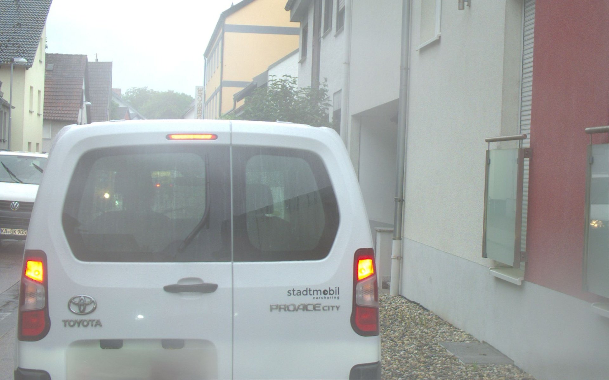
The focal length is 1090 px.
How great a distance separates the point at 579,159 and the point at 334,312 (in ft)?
10.4

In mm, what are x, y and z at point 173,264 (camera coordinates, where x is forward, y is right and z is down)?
(5018, -597, 362)

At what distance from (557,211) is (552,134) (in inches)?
24.6

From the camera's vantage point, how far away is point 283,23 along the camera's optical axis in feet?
178

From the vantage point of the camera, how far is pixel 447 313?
38.3ft

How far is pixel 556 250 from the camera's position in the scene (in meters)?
7.99

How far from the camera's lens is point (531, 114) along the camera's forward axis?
30.7 feet

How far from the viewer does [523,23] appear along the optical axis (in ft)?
30.8

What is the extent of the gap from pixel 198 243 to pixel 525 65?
517cm

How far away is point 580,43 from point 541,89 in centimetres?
98

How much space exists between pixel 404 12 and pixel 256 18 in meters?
39.7

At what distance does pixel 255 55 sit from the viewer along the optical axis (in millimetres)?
54221

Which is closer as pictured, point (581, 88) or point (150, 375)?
point (150, 375)

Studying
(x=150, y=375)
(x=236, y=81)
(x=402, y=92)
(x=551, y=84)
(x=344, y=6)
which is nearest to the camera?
(x=150, y=375)

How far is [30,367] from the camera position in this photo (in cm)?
490

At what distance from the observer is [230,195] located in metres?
5.02

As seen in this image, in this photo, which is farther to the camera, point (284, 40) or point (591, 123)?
point (284, 40)

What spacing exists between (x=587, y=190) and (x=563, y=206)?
0.55m

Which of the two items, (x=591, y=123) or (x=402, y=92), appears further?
(x=402, y=92)

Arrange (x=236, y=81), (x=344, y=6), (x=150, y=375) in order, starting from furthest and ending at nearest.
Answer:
(x=236, y=81), (x=344, y=6), (x=150, y=375)

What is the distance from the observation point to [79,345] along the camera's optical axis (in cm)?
489

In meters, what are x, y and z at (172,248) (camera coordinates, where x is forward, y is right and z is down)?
(4.98, -0.60, 0.29)

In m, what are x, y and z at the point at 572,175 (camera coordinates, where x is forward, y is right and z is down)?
(7.72, 1.92, -0.07)
